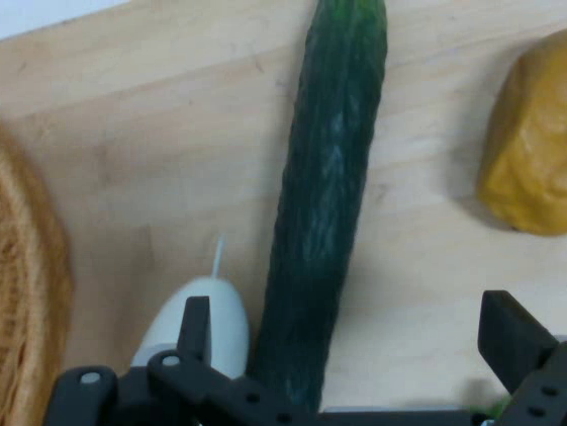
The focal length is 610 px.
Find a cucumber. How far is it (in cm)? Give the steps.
Pixel: (343, 68)
Endpoints: (281, 194), (359, 207)
Size in the image = sqrt((359 - 281)^2 + (207 - 194)^2) = 79 px
Actual size: about 3.5 cm
Depth = focal length * actual size / size in the image = 610 * 3.5 / 79 = 27.0 cm
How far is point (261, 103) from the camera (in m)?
0.30
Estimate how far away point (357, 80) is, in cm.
26.2
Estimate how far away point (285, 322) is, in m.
0.26
